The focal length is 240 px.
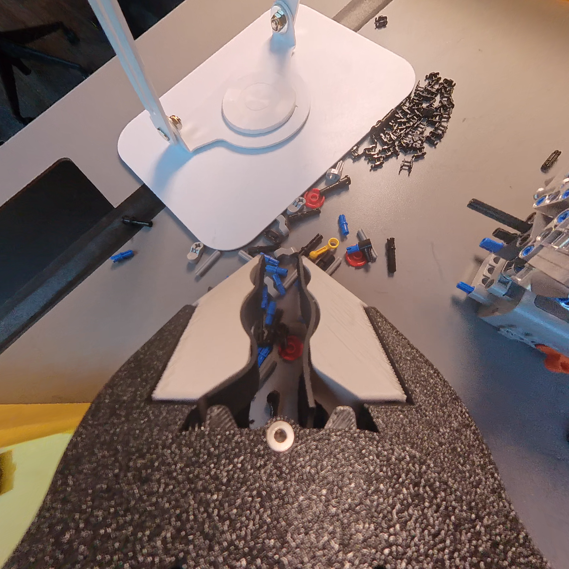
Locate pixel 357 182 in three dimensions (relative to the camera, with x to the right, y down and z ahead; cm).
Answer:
(5.6, -7.8, 18.3)

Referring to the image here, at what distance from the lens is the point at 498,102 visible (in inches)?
7.29

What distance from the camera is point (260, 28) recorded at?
0.226m

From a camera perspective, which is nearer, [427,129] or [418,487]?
[418,487]

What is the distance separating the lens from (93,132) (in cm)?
22.3

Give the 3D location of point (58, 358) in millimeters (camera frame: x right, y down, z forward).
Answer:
(-164, 54, 173)

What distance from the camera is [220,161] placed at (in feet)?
0.640

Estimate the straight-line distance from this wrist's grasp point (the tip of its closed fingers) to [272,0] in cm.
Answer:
28.4

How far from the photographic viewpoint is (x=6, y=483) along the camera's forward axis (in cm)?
15.2

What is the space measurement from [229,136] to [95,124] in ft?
0.459

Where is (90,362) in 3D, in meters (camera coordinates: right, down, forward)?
(-0.138, 0.055, 0.170)

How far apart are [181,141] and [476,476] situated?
0.237 metres

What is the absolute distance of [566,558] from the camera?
119mm

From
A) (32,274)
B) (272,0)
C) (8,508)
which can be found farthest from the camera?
(272,0)

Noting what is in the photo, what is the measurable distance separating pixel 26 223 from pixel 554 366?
38.8 centimetres

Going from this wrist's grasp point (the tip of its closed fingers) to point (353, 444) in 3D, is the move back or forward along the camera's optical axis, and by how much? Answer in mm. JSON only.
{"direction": "back", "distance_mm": 102}

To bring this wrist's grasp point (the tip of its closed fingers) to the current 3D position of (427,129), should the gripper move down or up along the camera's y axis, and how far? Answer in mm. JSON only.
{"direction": "up", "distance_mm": 107}

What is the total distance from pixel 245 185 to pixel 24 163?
219mm

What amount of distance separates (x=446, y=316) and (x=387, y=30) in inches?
10.09

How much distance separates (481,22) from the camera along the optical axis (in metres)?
0.205

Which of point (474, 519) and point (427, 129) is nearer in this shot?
point (474, 519)

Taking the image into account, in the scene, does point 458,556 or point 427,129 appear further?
point 427,129

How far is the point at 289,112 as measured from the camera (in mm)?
190

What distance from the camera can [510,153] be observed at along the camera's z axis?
0.174 m

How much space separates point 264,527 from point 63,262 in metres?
0.238

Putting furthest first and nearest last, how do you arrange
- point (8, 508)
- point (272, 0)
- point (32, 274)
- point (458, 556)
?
point (272, 0)
point (32, 274)
point (8, 508)
point (458, 556)

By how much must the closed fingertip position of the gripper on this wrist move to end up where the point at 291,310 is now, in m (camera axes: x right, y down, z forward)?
(0.005, 0.032, 0.011)
